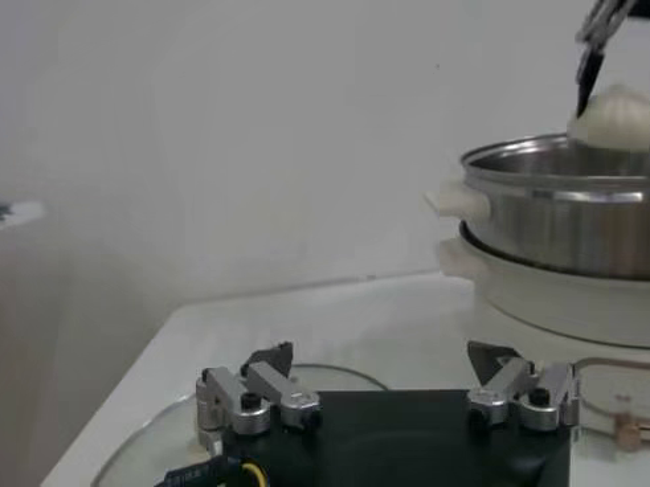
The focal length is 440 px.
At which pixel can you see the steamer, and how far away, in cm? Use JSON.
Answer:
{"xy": [620, 283], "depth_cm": 28.5}

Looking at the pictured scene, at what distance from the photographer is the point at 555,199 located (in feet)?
0.977

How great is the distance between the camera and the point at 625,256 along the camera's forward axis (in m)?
0.281

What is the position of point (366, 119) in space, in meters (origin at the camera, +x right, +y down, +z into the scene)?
(0.064, -0.188, 0.661)

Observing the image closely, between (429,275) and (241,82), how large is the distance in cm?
41.9

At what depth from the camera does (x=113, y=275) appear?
2.433 ft

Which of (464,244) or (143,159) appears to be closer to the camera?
(464,244)

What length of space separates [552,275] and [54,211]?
2.344 feet

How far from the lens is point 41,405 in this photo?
0.819m

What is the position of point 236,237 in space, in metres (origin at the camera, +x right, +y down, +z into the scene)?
(-0.142, -0.010, 0.721)

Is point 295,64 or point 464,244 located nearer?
point 464,244

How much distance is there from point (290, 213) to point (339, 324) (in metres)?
0.205

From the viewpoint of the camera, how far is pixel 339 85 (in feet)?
2.120

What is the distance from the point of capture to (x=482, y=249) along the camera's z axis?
37.6cm

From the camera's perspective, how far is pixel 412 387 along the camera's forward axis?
0.449 metres

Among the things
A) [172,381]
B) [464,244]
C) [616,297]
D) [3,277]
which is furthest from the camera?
[3,277]

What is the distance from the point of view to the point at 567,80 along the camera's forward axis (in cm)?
63.6

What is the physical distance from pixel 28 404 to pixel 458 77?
92.7 cm
